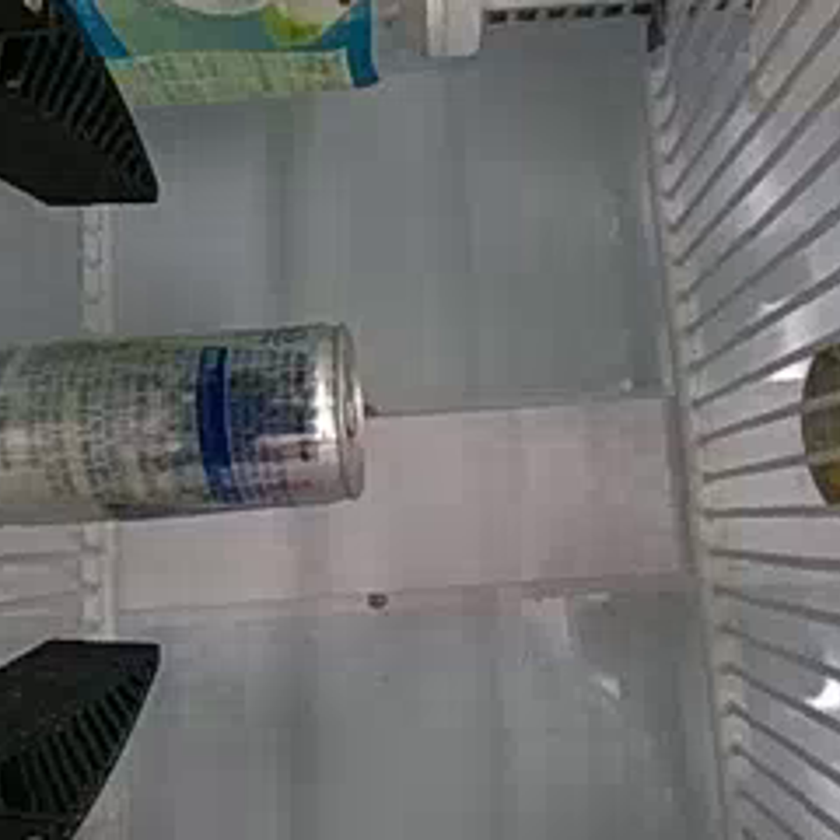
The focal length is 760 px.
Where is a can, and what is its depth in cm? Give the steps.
Position in the image: (64, 432)
Opposite edges: (100, 339), (112, 521)
Size in pixels = √((112 − 100)² + (521 − 339)²) = 182 px
True size ≈ 5.1 cm
Distance = focal length × true size ÷ size in pixels = 760 × 5.1 ÷ 182 = 21.3 cm
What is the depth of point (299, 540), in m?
0.357
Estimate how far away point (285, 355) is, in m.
0.206
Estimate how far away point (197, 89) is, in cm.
25.5
